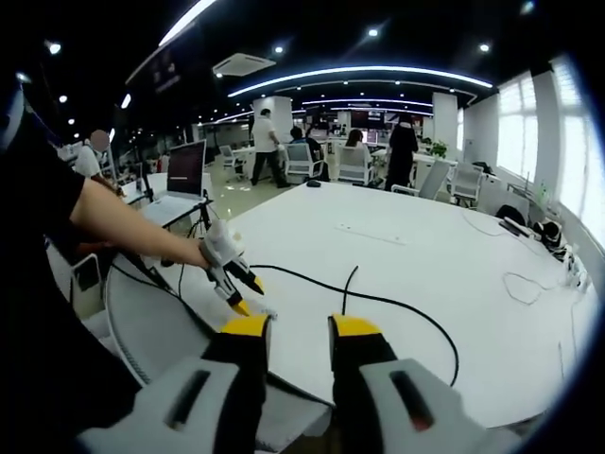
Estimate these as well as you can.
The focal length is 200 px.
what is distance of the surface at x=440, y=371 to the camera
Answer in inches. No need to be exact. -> Around 10in.
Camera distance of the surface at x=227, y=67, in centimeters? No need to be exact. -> Around 253cm.
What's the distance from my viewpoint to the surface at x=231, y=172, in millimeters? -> Around 5179mm.
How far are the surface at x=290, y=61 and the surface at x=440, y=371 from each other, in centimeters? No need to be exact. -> Around 488cm.
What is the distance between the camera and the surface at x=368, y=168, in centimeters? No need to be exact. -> Around 271cm.
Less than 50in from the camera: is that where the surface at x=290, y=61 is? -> Nope.
